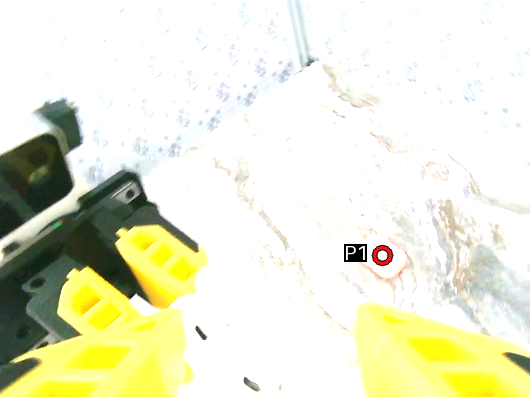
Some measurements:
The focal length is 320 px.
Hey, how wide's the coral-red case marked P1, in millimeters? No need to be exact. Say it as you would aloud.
fifty-nine millimetres
